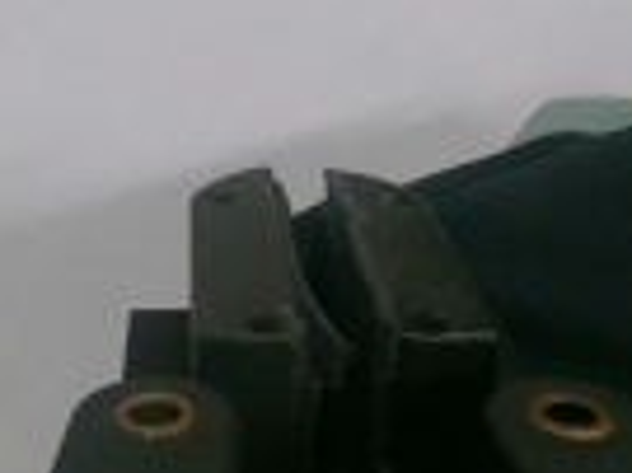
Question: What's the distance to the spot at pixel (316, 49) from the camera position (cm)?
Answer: The spot at pixel (316, 49) appears at a camera distance of 23.6 cm.

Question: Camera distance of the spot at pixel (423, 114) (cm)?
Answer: The camera is separated from the spot at pixel (423, 114) by 24.1 cm.

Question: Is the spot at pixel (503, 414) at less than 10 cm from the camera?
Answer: yes

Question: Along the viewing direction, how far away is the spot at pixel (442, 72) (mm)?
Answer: Seen from the camera, the spot at pixel (442, 72) lies at a depth of 253 mm.

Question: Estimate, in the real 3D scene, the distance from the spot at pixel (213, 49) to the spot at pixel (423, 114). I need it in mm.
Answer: A string stretched from the spot at pixel (213, 49) to the spot at pixel (423, 114) would measure 53 mm.

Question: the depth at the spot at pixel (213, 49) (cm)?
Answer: The spot at pixel (213, 49) is at a depth of 22.0 cm.

